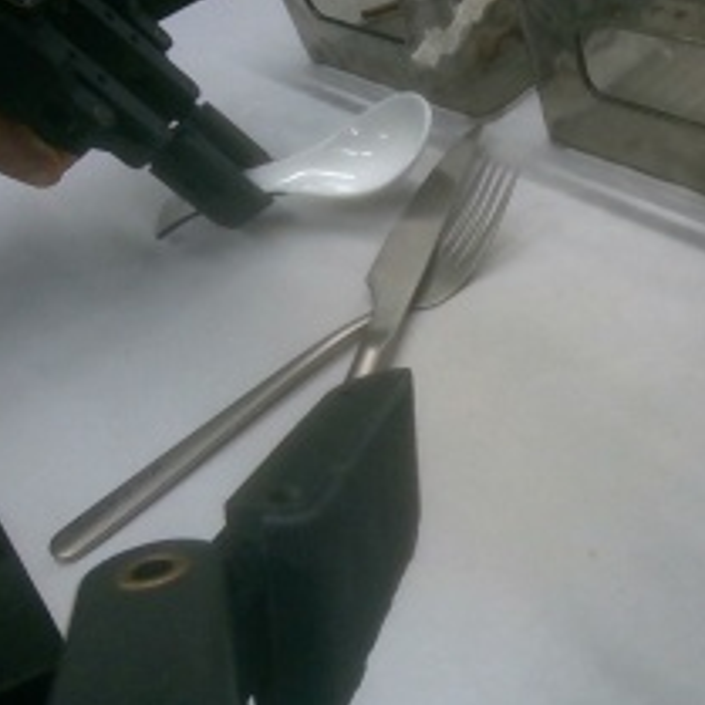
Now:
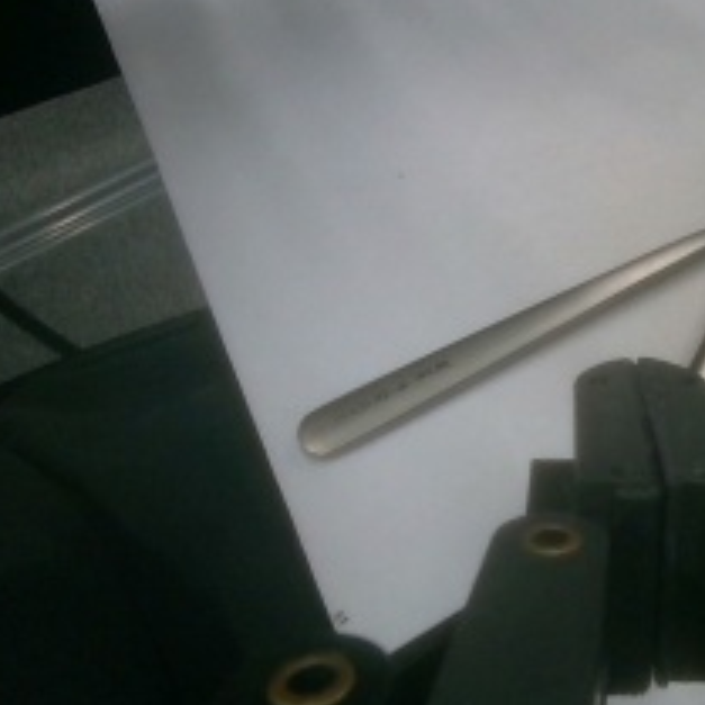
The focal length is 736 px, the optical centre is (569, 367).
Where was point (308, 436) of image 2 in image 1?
[58, 547]
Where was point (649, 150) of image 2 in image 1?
[307, 287]
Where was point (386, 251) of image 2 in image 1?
[116, 405]
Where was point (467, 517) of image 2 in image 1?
hidden
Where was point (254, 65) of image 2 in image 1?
[9, 300]
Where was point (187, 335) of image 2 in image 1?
out of view
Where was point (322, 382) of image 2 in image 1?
[68, 509]
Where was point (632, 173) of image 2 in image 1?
[295, 305]
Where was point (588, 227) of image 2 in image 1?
[264, 349]
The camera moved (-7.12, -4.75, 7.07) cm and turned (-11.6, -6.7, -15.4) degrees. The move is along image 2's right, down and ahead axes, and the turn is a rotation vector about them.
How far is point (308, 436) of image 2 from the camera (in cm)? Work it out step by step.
Match in image 1: (58, 547)
Lens distortion: small
Corrected for the turn = (58, 547) rotated by (11.6, 6.7, 15.4) degrees = (173, 270)
Parallax in y = 270 - 436 = -166 px
Pixels from centre = 270 - 367 = -97 px
Depth = (focal length * move down - pixels from centre * move ahead) / parallax = (736 * (-4.75) - (-97) * 7.07) / (-166) = (-3496 - (-685.79)) / (-166) = -2810.21 / (-166) = 16.9 cm
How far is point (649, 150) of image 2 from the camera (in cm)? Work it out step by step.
Match in image 1: (307, 287)
Lens distortion: small
Corrected for the turn = (307, 287) rotated by (11.6, 6.7, 15.4) degrees = (440, 80)
Parallax in x = 440 - 649 = -209 px
Pixels from centre = 440 - 569 = -129 px
Depth = (focal length * move right - pixels from centre * move ahead) / parallax = (736 * (-7.12) - (-129) * 7.07) / (-209) = (-5240.32 - (-912.03)) / (-209) = -4328.29 / (-209) = 20.7 cm
